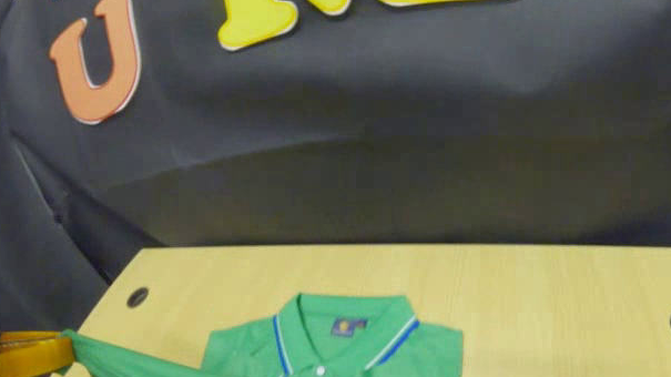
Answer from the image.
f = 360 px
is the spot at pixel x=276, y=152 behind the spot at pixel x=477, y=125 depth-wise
Yep.
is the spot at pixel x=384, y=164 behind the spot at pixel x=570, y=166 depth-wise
Yep.
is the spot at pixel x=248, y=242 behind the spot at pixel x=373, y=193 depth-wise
Yep.
